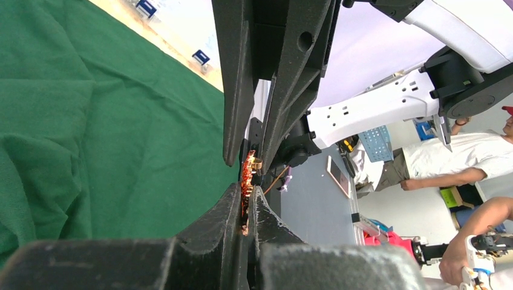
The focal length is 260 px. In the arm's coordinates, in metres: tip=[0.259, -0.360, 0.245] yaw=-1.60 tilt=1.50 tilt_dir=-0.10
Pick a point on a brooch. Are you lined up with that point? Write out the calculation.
Brooch: at (247, 174)
Spot straight below the gripper: (95, 254)
Error right in the picture ≈ -0.007 m (as if seen from straight overhead; perspective puts the point's pixel right of the landing spot)
Error up in the picture ≈ 0.004 m
Picture right, in the arm's axes = (cos(yaw), sin(yaw)) = (cos(-1.60), sin(-1.60)) = (-0.029, -1.000)
Picture up, in the arm's axes = (-sin(yaw), cos(yaw)) = (1.000, -0.029)
Move = error right * picture right + error up * picture up = -0.007 * (-0.029, -1.000) + 0.004 * (1.000, -0.029) = (0.004, 0.007) m
Target = tip + move = (0.259, -0.360) + (0.004, 0.007) = (0.263, -0.353) m
Distance to move = sqrt(0.004^2 + 0.007^2) = 0.008 m
Lined up (within 0.02 m)? 0.008 < 0.02, so yes
